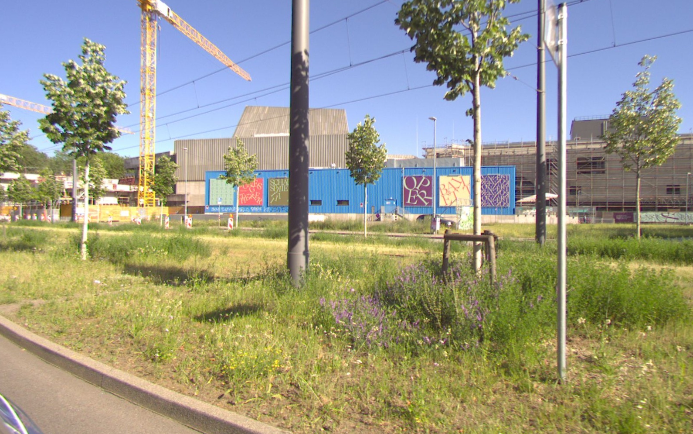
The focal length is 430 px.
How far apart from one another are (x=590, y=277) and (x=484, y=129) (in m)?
2.07

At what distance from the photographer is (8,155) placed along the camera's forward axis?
18877 millimetres

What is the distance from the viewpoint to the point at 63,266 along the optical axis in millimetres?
10808

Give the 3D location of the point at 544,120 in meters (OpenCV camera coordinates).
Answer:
(7.30, -3.44, 15.66)

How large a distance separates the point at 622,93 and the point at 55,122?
1711cm

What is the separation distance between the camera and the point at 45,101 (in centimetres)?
1172

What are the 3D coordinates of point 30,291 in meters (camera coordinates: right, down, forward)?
(-5.47, 1.25, 7.80)

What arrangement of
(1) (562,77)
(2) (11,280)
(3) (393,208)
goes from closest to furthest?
1. (1) (562,77)
2. (2) (11,280)
3. (3) (393,208)

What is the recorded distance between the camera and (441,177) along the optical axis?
204 feet

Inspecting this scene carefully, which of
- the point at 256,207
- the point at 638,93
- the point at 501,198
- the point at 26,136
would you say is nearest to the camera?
the point at 638,93

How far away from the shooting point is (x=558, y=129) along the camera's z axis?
3.33 meters

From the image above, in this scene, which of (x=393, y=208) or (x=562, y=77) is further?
(x=393, y=208)

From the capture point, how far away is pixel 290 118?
7.33m

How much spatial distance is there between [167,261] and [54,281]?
11.9ft

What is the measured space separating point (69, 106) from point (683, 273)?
15.0 meters

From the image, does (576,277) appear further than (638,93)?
No

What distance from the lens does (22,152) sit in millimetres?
19443

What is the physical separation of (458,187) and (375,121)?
42.7 m

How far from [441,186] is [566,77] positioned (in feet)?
198

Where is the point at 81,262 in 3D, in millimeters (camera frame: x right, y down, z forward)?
(-6321, 1050, 10682)

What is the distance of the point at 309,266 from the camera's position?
11275 millimetres

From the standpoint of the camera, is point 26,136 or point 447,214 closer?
point 26,136

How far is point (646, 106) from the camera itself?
13375 mm
